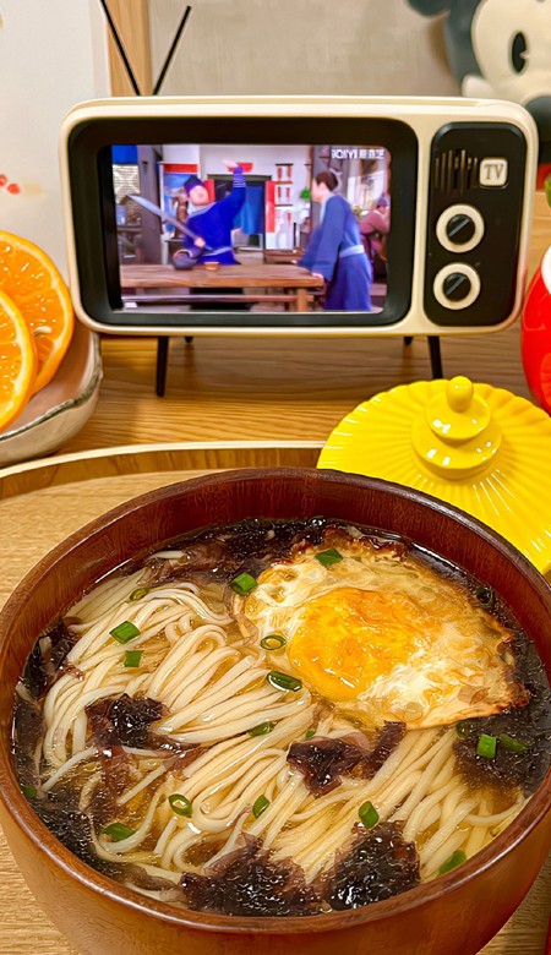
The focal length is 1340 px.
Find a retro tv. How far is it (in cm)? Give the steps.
Position in the image: (299, 214)
Edges: (67, 214), (530, 211)
Size in the image = √((530 - 67)² + (214 - 211)²) = 463 px
Physical size ≈ 19.5 cm
Depth = focal length · physical size / size in the image = 1340 · 19.5 / 463 = 56.4 cm
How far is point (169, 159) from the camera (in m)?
0.55
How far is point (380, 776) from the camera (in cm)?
38.9
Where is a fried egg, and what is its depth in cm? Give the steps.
Position in the image: (385, 634)
Edges: (260, 583), (522, 693)
Size in the image = √((522 - 260)² + (693 - 583)²) = 284 px
Physical size ≈ 8.9 cm
Depth = focal length · physical size / size in the image = 1340 · 8.9 / 284 = 42.0 cm
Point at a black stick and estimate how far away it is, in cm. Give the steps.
Position in the image: (172, 52)
Edges: (154, 96), (189, 6)
Size in the image = √((189 - 154)² + (96 - 6)²) = 97 px
Physical size ≈ 4.3 cm
Depth = focal length · physical size / size in the image = 1340 · 4.3 / 97 = 59.4 cm
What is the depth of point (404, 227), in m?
0.56
